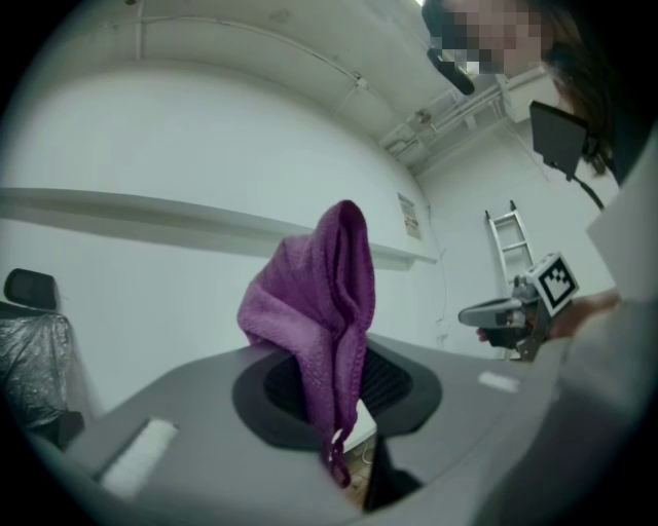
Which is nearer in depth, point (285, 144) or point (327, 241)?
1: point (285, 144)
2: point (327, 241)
2
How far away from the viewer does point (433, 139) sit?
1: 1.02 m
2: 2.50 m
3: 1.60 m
3
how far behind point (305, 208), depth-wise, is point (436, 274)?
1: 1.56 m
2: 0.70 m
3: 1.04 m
3
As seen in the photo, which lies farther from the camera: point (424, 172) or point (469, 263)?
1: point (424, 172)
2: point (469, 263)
1
